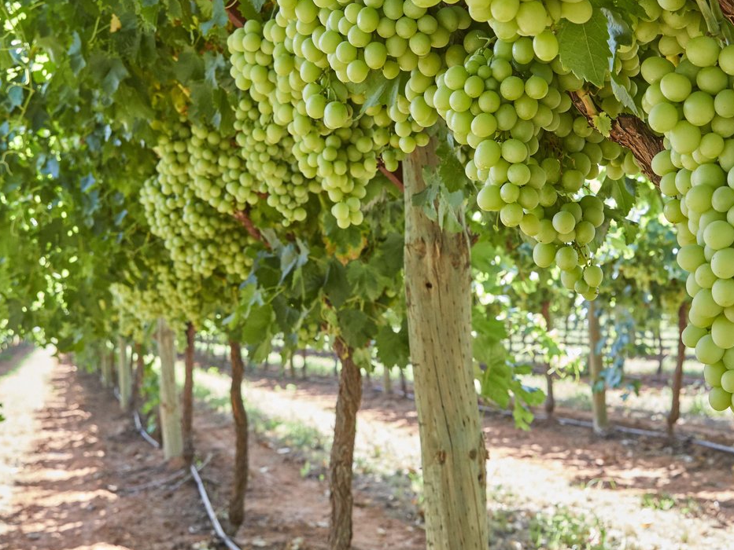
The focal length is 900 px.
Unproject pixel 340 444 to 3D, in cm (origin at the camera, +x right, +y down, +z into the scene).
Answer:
(-13, 91, 489)

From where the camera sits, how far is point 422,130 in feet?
5.98

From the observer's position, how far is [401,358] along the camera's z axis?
3.71m

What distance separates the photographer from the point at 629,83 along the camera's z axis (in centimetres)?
130

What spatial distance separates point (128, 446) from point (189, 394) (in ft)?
15.7

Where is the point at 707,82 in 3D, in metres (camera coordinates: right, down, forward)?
(0.41, -0.23, 1.03)

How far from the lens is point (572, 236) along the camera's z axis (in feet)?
4.60

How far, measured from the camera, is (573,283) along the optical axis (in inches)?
54.6

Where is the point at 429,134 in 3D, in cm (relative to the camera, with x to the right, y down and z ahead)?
(15, -34, 212)

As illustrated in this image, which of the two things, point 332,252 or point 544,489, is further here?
point 544,489

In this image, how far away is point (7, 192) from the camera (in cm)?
540

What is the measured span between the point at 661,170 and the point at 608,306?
12.5m

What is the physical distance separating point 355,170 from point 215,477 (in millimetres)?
9081

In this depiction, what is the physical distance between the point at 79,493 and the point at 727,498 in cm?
785

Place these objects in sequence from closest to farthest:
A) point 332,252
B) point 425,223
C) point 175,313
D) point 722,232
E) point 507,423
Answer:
point 722,232
point 425,223
point 332,252
point 175,313
point 507,423

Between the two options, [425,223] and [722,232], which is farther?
[425,223]

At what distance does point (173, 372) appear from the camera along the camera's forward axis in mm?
10768

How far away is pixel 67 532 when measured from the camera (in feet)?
32.1

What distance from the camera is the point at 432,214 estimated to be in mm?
2460

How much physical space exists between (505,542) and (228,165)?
5486 mm

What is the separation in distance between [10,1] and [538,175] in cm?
386

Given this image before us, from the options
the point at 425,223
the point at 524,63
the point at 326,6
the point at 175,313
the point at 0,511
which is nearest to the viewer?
the point at 524,63

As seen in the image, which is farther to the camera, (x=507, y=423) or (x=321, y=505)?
(x=507, y=423)
